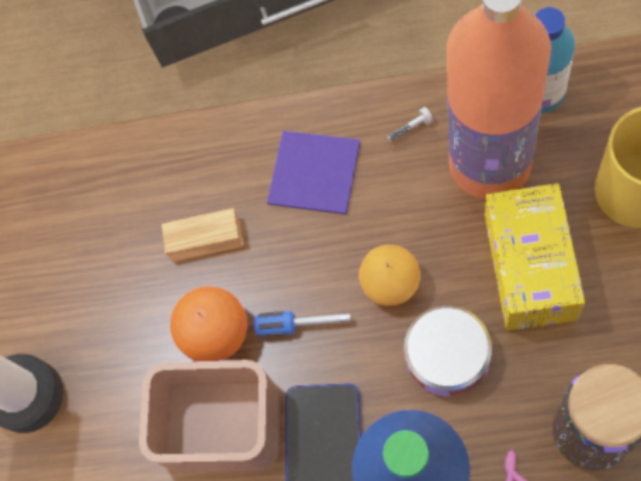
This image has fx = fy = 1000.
[INFO] the block at 201,235 depth: 41.5 inches.
[INFO] pixel 339,127 depth: 43.7 inches.
[INFO] the jar at 603,417 depth: 32.6 inches.
[INFO] pixel 173,220 depth: 43.2 inches.
[INFO] the bottle at 495,92 depth: 33.1 inches.
[INFO] pixel 2,364 depth: 36.9 inches.
[INFO] which nearer pixel 413,462 vs pixel 564,3: Pixel 413,462.
